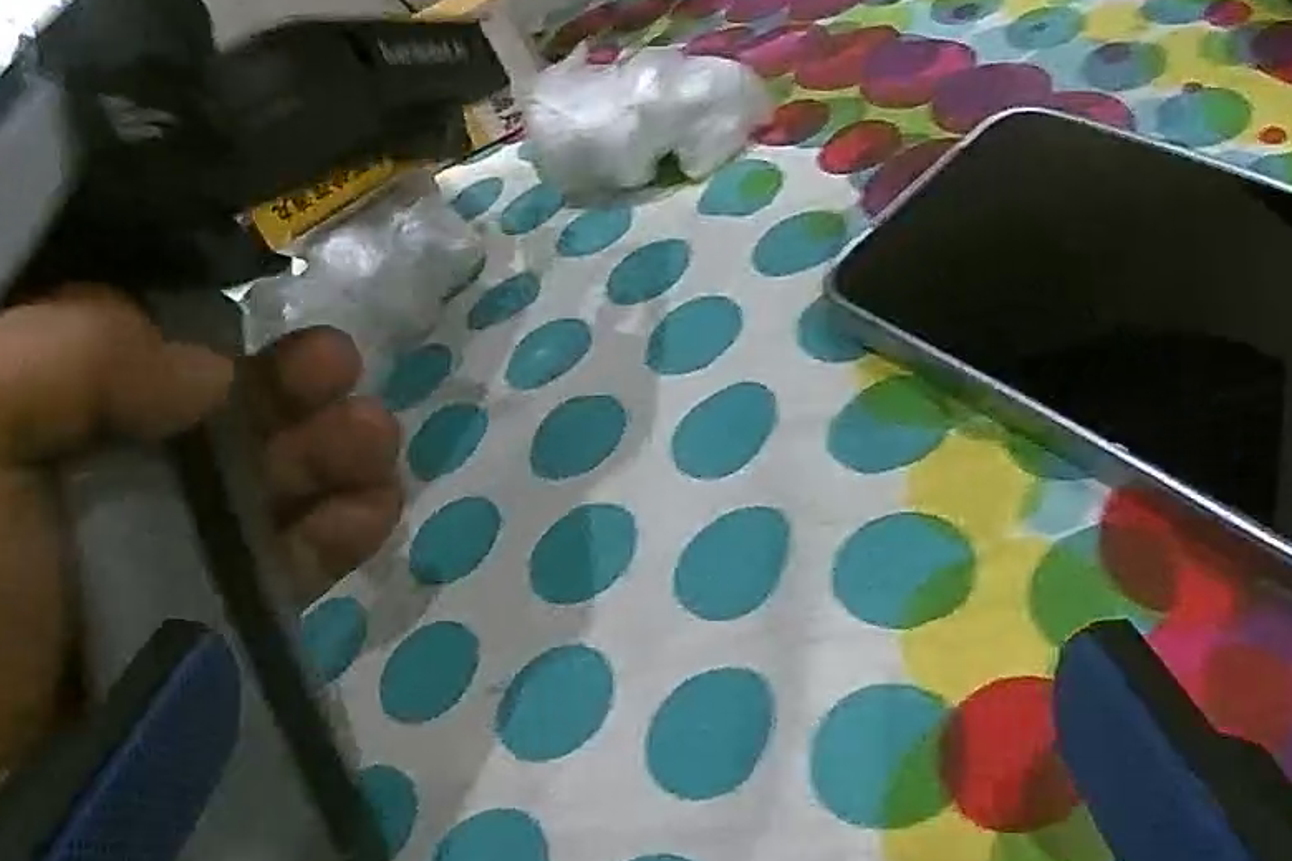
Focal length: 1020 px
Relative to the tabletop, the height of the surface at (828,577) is 0.0 centimeters.
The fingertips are 4.4 centimeters off the tabletop.
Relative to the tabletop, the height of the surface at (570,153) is 2.0 centimeters.
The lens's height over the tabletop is 14.6 centimeters.
